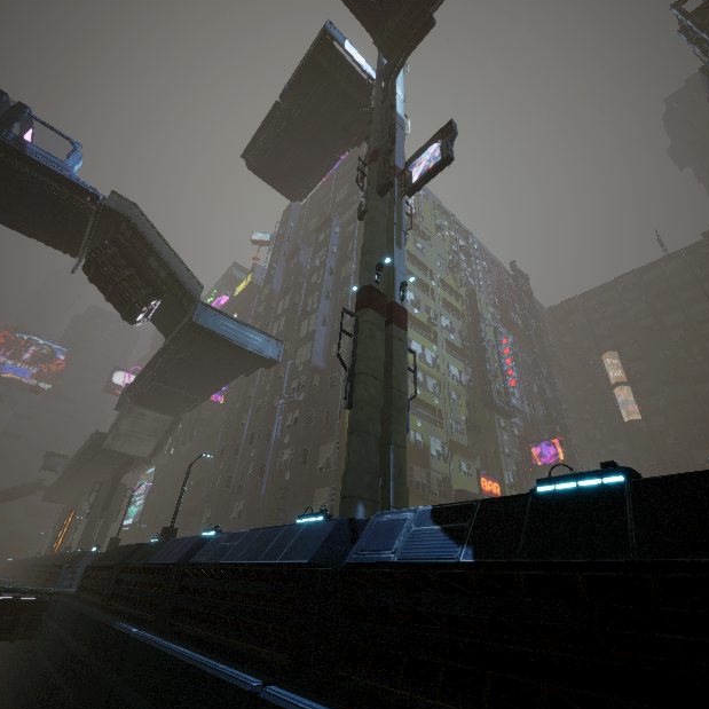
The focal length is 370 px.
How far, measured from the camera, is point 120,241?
20796 millimetres

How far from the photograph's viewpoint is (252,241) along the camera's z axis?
68911 millimetres

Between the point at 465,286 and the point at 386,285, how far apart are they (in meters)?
37.4

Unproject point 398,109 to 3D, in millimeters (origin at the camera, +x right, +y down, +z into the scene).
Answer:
(2597, -14531, 21898)

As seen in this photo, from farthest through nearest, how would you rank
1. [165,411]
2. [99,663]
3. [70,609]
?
[165,411]
[70,609]
[99,663]

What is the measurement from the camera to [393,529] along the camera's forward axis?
5.10 m

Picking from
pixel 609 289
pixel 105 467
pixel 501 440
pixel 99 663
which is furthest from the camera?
pixel 609 289

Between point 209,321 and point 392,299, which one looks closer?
point 392,299

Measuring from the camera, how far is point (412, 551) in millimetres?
4455

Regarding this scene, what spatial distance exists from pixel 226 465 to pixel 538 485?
3305 centimetres

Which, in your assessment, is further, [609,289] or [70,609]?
[609,289]

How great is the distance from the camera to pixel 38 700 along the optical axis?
12.1 metres

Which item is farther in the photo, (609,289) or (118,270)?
(609,289)

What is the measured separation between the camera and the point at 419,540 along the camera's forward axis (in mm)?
4568

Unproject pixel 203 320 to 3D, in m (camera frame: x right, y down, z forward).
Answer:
(-8.91, -2.02, 21.74)

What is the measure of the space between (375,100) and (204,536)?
74.6 feet

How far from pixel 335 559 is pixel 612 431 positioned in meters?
61.8

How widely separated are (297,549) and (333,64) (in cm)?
2713

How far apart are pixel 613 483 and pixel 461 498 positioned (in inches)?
1119

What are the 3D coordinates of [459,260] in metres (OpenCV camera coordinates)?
(13.99, -12.41, 48.59)

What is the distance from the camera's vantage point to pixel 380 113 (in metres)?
19.8

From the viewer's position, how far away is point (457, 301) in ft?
154

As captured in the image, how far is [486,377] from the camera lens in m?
39.6
